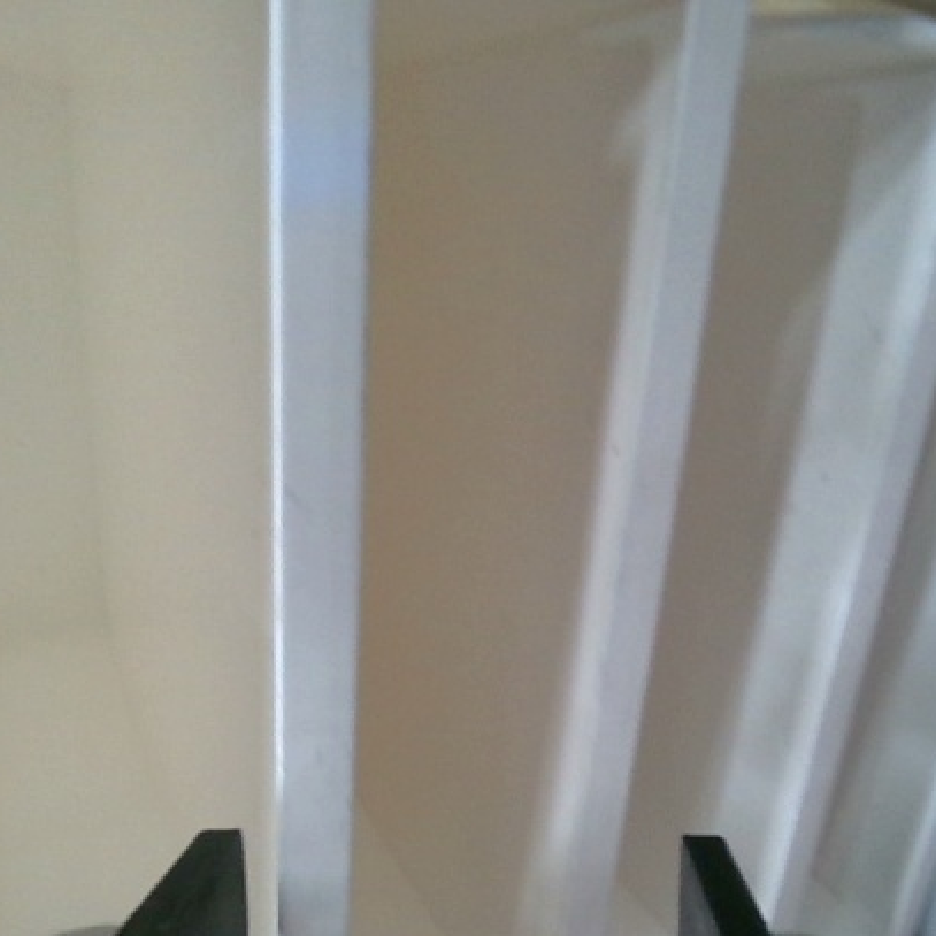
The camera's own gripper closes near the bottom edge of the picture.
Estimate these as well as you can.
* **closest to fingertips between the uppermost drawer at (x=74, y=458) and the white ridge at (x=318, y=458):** the white ridge
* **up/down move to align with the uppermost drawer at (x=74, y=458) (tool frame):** up by 88 mm
